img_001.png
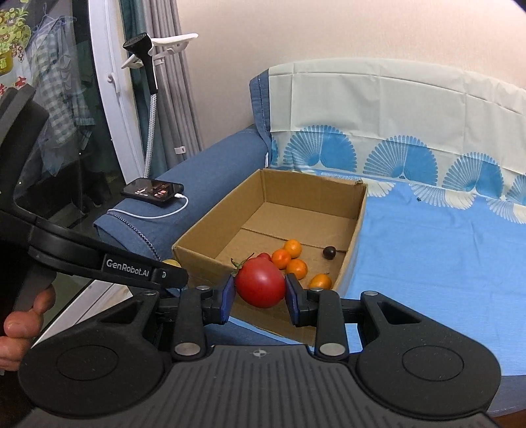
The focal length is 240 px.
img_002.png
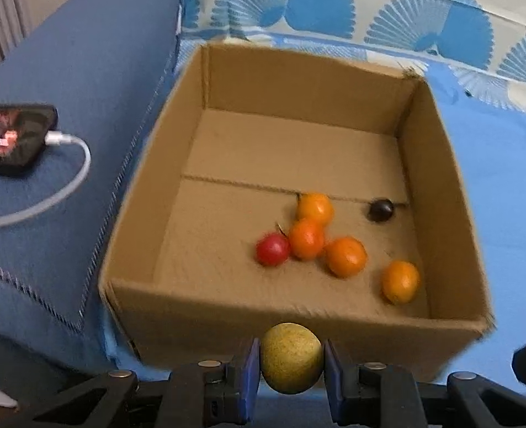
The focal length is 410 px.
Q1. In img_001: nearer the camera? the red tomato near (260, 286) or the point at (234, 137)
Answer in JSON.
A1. {"answer": "red tomato near (260, 286)"}

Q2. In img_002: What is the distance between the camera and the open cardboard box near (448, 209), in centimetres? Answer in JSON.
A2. {"answer_cm": 36.4}

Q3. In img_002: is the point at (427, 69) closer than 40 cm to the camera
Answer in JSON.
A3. {"answer": false}

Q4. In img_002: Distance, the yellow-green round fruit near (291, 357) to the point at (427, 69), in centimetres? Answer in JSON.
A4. {"answer_cm": 70.2}

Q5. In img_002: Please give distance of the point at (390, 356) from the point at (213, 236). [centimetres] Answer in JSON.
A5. {"answer_cm": 21.2}

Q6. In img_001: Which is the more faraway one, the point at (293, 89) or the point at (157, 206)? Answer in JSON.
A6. {"answer": "point at (293, 89)"}

